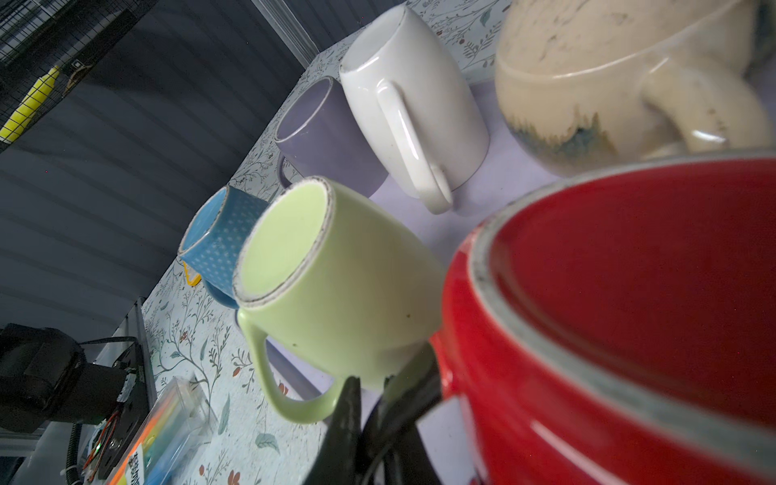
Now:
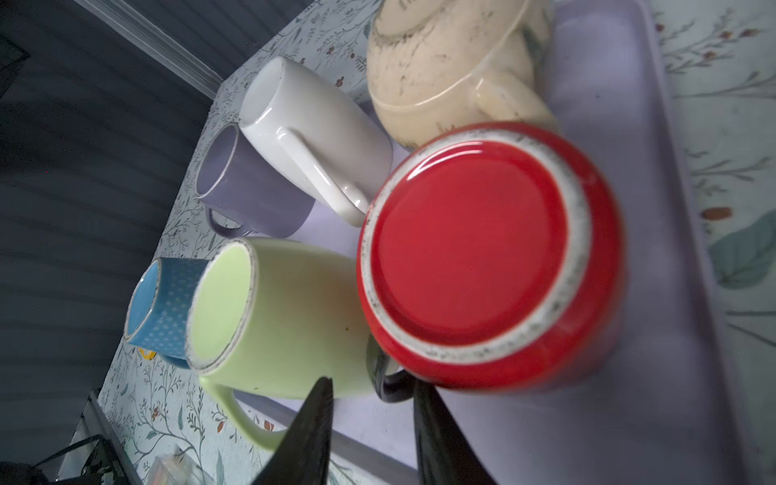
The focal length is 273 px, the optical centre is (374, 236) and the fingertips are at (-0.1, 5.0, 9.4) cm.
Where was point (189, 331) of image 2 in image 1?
[241, 260]
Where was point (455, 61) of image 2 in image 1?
[637, 26]
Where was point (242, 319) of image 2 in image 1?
[304, 260]
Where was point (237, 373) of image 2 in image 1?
[280, 319]
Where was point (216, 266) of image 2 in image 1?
[285, 200]
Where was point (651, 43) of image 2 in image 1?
out of view
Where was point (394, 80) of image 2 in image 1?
[539, 40]
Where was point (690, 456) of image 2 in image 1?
out of view
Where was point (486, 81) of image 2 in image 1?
[673, 62]
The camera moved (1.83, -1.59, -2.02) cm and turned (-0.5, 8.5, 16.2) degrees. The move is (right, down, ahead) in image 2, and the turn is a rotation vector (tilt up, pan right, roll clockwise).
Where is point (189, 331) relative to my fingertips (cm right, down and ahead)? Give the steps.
Match in image 1: (241, 260)
Lens distortion: small, but non-square pixels can throw off triangulation
Depth ≈ 13.1 cm
Right of the camera ≈ -8.9 cm
Down from the camera ≈ 4.3 cm
Offset = (right, down, depth) - fingertips = (-8.9, 4.3, 13.1) - (-0.1, 5.0, 9.4) = (-8.8, -0.7, 3.7) cm
Between the fingers? no
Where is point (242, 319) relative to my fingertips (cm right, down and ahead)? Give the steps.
Match in image 1: (304, 260)
Lens distortion: small, but non-square pixels can throw off triangulation
Depth ≈ 10.9 cm
Right of the camera ≈ -5.3 cm
Down from the camera ≈ 3.1 cm
Offset = (right, down, depth) - fingertips = (-5.3, 3.1, 10.9) - (-0.1, 5.0, 9.4) = (-5.2, -1.9, 1.5) cm
Between the fingers? no
